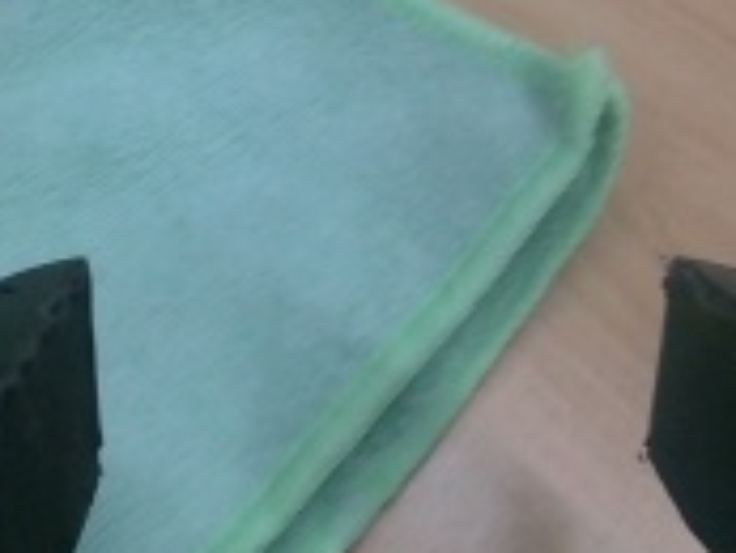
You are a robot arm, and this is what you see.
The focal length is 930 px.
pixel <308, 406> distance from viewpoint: 14.6 cm.
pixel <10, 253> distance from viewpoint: 15.3 cm.
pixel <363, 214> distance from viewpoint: 16.0 cm.
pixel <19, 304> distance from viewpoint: 8.5 cm.
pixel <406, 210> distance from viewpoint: 15.9 cm.
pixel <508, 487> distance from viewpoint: 14.4 cm.
